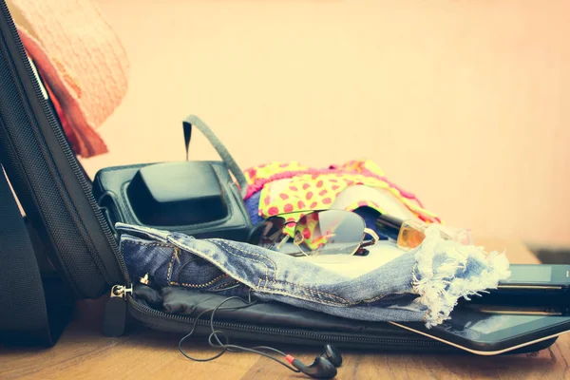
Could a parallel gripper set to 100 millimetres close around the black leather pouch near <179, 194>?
No.
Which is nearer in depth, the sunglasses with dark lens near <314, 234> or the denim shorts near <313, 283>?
The denim shorts.
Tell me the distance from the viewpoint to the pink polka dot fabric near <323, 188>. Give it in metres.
About 0.883 metres.
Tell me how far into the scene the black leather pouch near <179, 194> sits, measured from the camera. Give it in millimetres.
About 762 millimetres.
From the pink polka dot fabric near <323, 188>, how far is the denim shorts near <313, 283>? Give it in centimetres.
About 24.8 centimetres.
